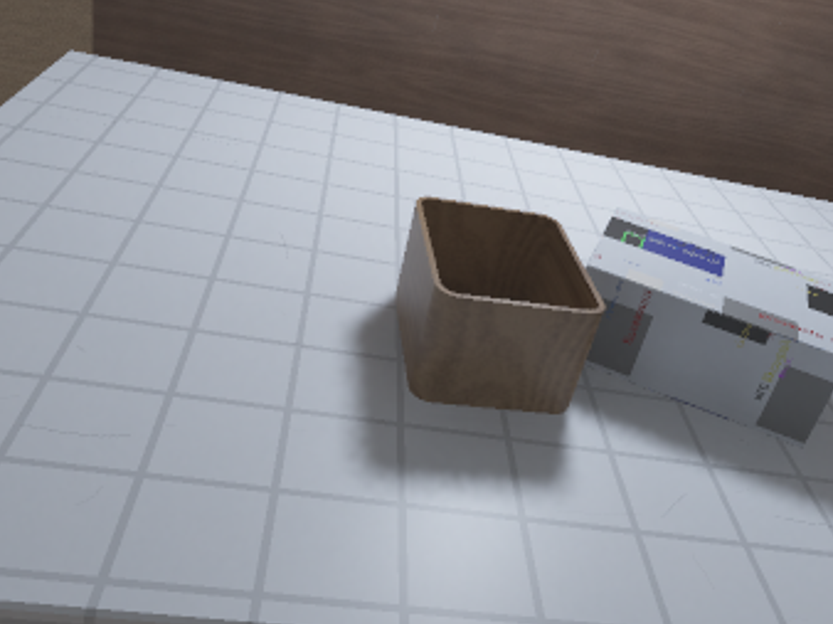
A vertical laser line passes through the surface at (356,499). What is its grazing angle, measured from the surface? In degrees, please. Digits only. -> 90
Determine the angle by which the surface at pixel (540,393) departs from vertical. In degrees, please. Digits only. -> 0
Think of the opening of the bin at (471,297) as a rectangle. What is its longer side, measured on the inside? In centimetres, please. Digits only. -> 11.2
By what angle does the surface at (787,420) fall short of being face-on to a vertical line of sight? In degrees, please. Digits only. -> 90
